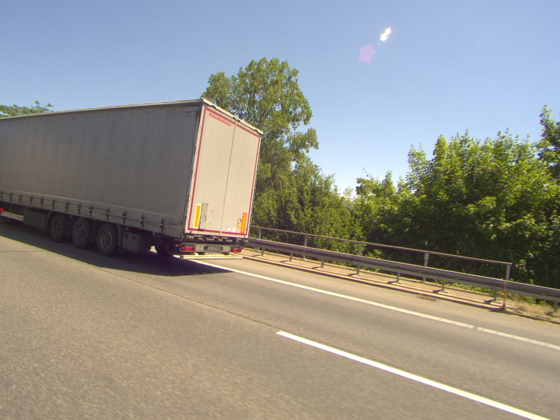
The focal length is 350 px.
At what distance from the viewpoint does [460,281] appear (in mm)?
10154

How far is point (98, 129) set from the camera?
32.4 feet

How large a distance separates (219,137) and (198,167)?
817 mm

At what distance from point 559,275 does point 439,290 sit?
490cm

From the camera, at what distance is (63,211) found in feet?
33.9

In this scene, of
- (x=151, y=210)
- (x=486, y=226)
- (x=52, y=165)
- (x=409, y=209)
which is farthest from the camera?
(x=409, y=209)

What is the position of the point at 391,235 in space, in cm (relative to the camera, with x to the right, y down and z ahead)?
(503, 112, 1584)

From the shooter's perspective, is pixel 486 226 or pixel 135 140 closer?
pixel 135 140

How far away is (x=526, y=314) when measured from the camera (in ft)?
29.4

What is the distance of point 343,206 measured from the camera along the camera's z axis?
58.6 feet

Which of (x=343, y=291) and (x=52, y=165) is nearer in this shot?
(x=343, y=291)

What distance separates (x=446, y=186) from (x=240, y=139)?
976 centimetres

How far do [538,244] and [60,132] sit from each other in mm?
16900

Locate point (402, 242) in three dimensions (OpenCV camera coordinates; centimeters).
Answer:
(535, 139, 1527)

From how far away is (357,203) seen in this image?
684 inches

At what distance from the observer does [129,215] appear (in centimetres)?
866

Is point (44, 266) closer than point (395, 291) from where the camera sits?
Yes

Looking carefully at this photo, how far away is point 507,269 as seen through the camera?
12.8 meters

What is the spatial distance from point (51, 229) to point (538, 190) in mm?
17322

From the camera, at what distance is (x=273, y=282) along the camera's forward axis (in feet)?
29.4

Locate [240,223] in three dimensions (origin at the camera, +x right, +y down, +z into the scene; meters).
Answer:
(-0.92, 0.31, 8.08)

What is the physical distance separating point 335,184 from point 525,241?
7985 millimetres

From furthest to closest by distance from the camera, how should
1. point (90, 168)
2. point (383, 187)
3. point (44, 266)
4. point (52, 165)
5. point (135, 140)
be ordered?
point (383, 187), point (52, 165), point (90, 168), point (135, 140), point (44, 266)
